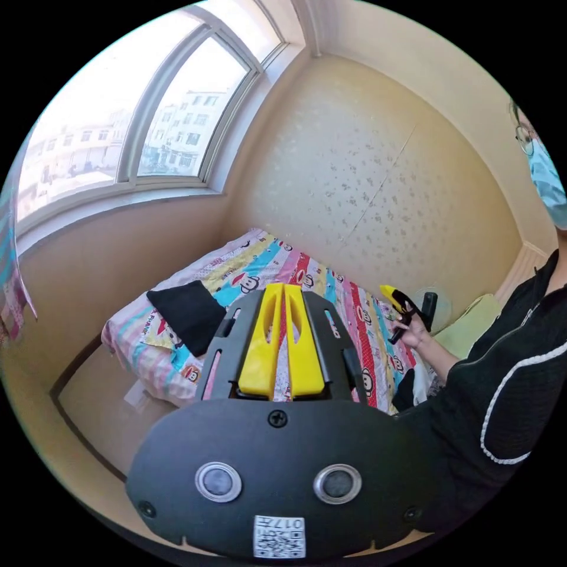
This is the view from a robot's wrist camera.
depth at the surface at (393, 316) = 166 centimetres
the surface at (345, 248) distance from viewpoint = 177 centimetres
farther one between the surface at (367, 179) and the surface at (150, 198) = the surface at (367, 179)
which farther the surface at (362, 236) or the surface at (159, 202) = the surface at (362, 236)
